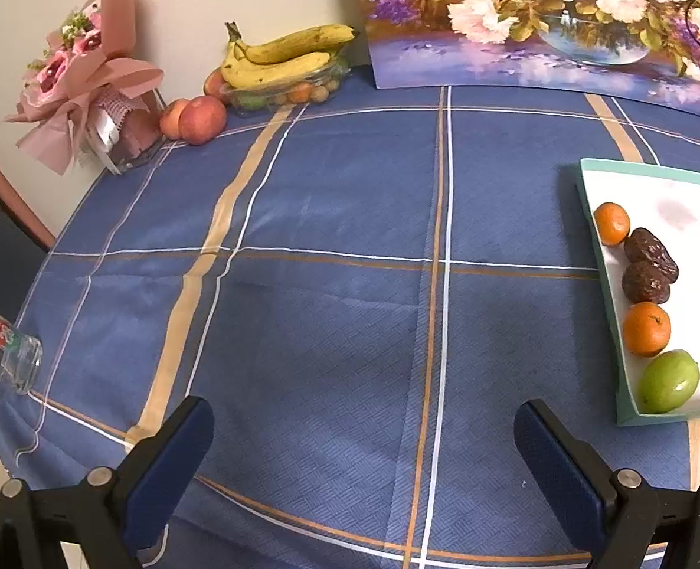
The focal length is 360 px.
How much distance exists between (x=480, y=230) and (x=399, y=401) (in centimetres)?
15.6

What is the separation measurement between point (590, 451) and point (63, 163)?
646 millimetres

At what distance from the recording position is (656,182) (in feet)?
0.824

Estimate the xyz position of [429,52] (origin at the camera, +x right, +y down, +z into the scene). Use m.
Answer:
(0.102, -0.305, 0.397)

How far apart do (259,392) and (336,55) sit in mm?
449

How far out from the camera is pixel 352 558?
0.177 metres

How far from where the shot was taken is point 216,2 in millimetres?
422

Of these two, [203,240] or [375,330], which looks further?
[203,240]

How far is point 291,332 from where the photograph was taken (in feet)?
0.911

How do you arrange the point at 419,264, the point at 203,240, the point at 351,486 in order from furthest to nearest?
the point at 203,240, the point at 419,264, the point at 351,486

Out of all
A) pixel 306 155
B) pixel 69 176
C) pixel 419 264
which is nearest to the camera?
pixel 419 264

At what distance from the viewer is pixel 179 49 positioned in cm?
49.8

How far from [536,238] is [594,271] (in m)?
0.057

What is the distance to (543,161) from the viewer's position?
310 millimetres

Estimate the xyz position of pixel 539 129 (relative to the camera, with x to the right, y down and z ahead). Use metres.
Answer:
(0.209, -0.174, 0.336)

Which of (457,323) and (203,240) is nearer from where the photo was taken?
(457,323)

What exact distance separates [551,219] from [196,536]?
381 mm

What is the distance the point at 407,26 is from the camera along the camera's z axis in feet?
1.237

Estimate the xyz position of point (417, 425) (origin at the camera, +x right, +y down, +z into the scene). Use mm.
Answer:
(43, 91, 217)

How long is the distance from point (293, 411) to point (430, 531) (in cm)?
12.4

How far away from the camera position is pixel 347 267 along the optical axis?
299 mm

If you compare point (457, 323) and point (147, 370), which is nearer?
point (457, 323)

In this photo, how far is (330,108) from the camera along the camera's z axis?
0.450 metres
